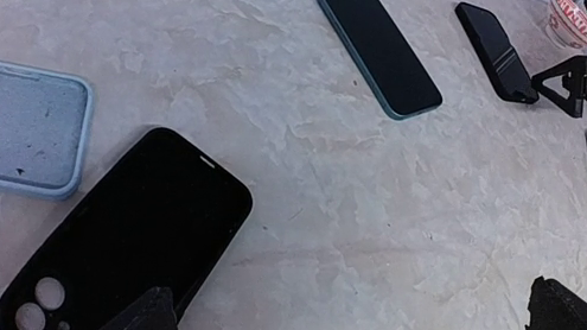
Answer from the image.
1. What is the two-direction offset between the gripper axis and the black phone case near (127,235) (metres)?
0.115 metres left, 0.057 metres down.
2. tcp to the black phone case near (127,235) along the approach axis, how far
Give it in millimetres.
79 millimetres.
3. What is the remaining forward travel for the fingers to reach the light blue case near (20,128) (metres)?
0.101 metres.
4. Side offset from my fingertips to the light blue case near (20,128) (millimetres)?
186 millimetres left.
